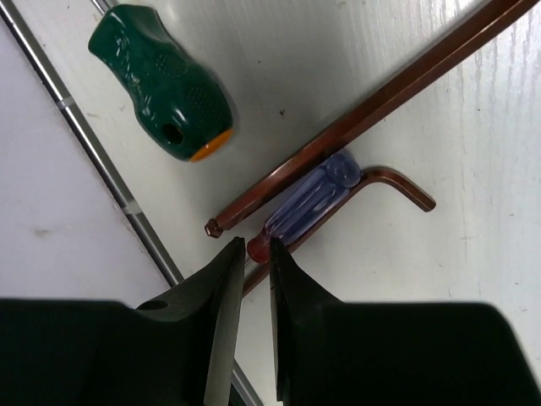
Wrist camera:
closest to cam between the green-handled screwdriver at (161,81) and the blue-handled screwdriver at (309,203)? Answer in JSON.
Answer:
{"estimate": "green-handled screwdriver"}
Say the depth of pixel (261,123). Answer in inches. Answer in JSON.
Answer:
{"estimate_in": 5.8}
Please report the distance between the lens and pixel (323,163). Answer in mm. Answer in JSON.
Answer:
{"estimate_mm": 143}
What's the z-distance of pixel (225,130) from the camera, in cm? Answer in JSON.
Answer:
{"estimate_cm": 12.9}
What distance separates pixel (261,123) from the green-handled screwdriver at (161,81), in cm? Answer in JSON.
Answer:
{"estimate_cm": 4.6}
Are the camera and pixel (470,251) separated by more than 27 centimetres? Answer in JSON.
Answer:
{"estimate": false}
